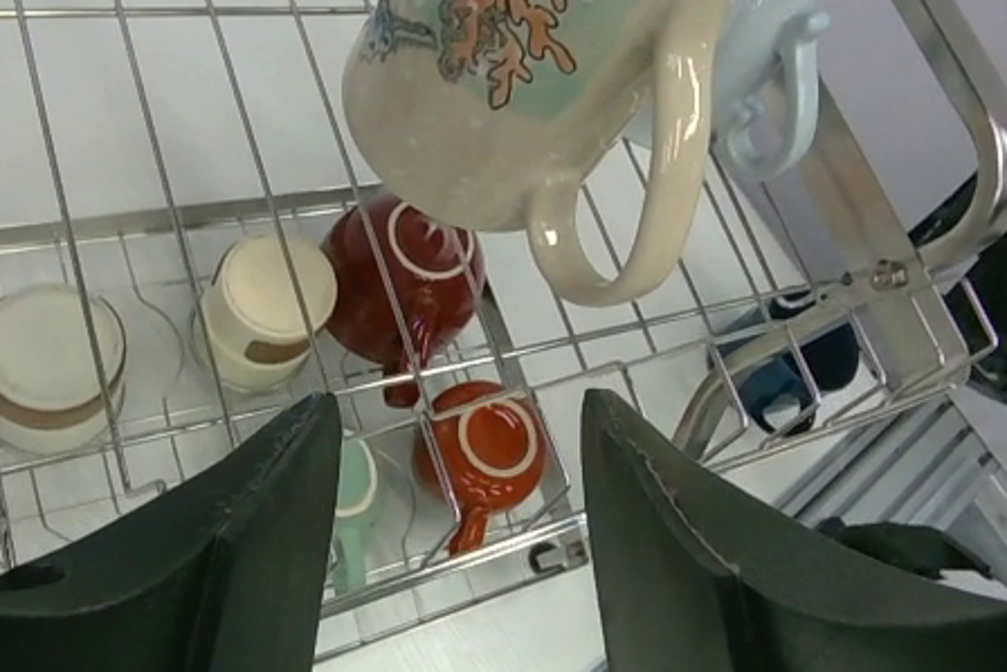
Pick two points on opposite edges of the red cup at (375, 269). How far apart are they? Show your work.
Physical size ≈ 10.5 cm
Opposite edges: (327, 240), (465, 325)
Size in pixels = sqrt((465 - 327)^2 + (325 - 240)^2) = 162 px
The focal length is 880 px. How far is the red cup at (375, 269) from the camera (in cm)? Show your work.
Distance = focal length * physical size / size in pixels = 880 * 10.5 / 162 = 57.0 cm
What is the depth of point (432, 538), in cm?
55.1
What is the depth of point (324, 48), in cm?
72.6
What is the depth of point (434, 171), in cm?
26.7
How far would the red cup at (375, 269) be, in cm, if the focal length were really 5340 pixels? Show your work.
Distance = focal length * physical size / size in pixels = 5340 * 10.5 / 162 = 346.1 cm
